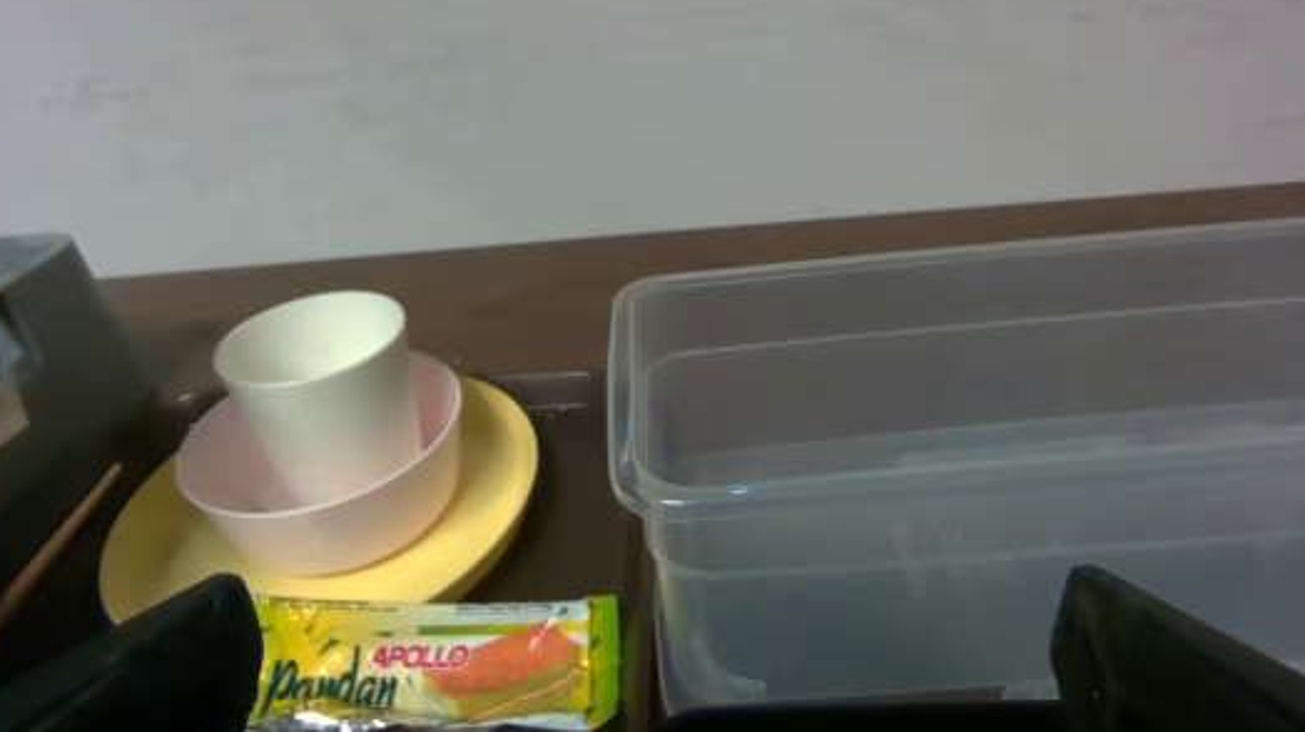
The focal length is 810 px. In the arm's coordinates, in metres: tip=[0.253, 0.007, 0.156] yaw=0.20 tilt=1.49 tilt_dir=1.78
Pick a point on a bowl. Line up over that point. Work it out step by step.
Bowl: at (349, 489)
Spot straight below the gripper: below the image
Error right in the image ~ -0.133 m
Error up in the image ~ 0.189 m
Image right, in the arm's axes = (cos(yaw), sin(yaw)) = (cos(0.20), sin(0.20)) = (0.980, 0.199)
Image up, in the arm's axes = (-sin(yaw), cos(yaw)) = (-0.199, 0.980)
Move = error right * image right + error up * image up = -0.133 * (0.980, 0.199) + 0.189 * (-0.199, 0.980) = (-0.168, 0.159) m
Target = tip + move = (0.253, 0.007) + (-0.168, 0.159) = (0.085, 0.166) m
Distance to move = sqrt((-0.168)**2 + 0.159**2) = 0.231 m
Lined up before the move (within 0.02 m)? 0.231 >= 0.02, so no
